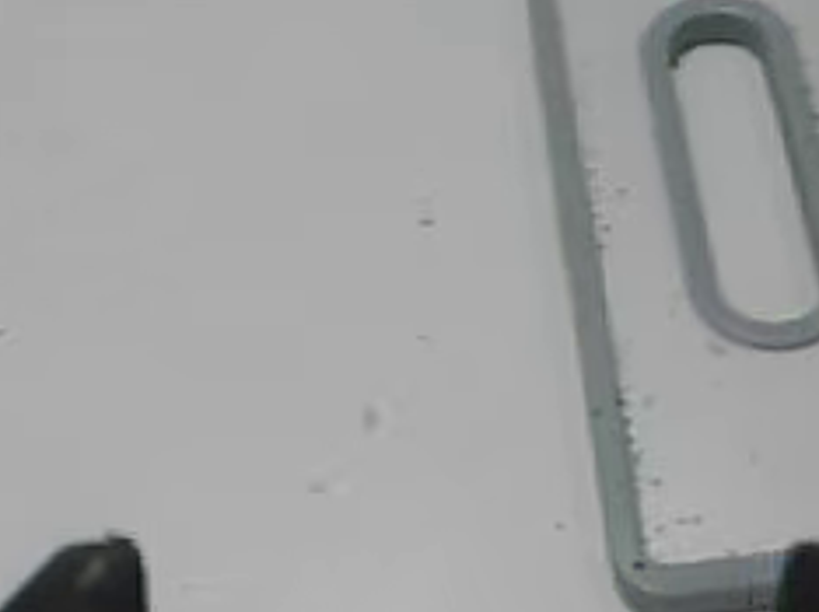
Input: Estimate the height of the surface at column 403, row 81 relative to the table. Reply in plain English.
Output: Relative to the table, the height of the surface at column 403, row 81 is 0.0 in.
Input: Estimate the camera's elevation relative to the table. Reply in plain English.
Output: The lens's height over the table is 13.8 in.
